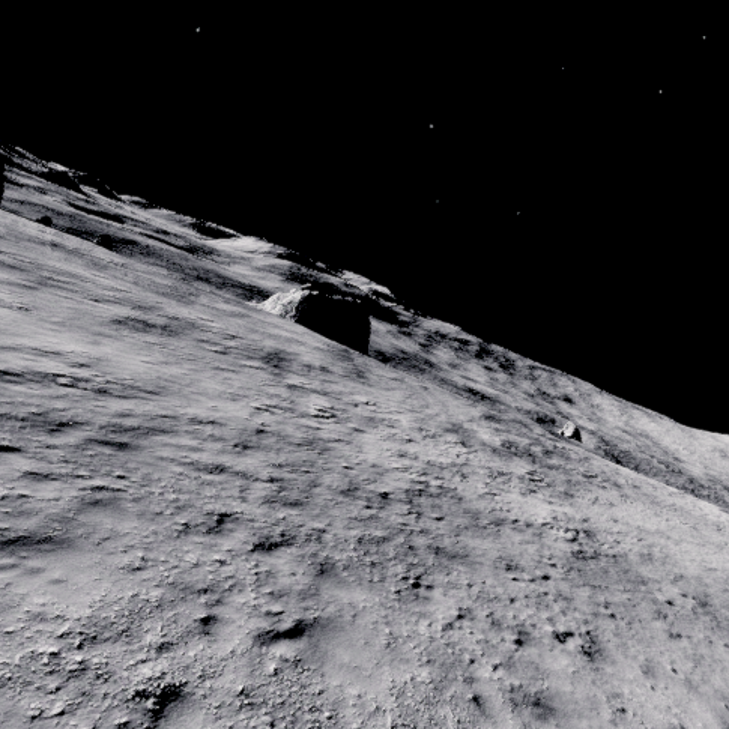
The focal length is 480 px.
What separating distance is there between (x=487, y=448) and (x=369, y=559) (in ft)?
60.0

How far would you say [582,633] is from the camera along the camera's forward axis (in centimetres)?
1089

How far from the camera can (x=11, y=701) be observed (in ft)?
15.1

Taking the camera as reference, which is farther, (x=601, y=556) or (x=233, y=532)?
(x=601, y=556)

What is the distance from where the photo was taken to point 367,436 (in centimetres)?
1985

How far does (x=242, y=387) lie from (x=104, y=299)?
11.6 metres

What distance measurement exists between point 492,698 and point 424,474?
10.3 metres

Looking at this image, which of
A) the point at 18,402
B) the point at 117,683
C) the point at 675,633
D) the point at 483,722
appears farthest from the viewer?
the point at 675,633

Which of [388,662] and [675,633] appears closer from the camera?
[388,662]

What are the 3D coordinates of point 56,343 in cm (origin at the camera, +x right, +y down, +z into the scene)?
(-1024, -69, 1543)

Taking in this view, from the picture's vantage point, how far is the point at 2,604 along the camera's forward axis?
552 cm

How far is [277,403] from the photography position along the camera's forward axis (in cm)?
1927

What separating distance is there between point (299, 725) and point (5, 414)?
330 inches

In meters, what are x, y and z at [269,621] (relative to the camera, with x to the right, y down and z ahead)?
(-1.40, 3.73, 7.15)

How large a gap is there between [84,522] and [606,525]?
2003 centimetres

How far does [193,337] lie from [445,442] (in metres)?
14.3

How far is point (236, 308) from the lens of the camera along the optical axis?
4288 centimetres

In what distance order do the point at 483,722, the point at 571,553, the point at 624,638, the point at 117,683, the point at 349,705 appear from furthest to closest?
the point at 571,553 → the point at 624,638 → the point at 483,722 → the point at 349,705 → the point at 117,683

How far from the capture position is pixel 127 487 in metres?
8.95

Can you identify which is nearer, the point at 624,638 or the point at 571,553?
the point at 624,638

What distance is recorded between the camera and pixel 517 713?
7.55 meters

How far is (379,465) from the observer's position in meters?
16.7

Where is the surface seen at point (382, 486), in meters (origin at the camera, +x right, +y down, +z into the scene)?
(0.50, 3.67, 14.80)
